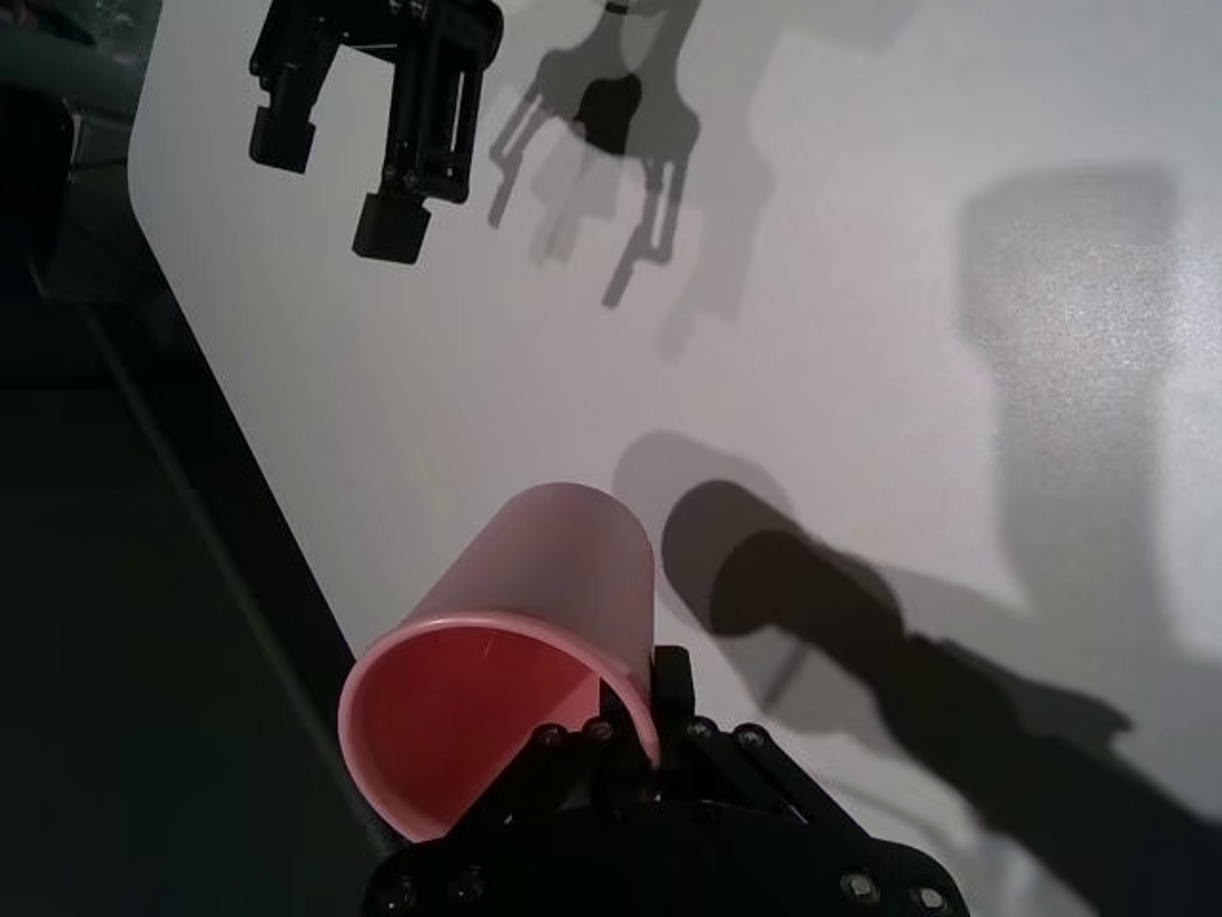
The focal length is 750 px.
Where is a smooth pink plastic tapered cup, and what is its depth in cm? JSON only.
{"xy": [541, 612], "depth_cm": 14.2}
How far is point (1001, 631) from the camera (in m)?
0.226
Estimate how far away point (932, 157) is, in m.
0.229
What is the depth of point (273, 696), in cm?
95.5
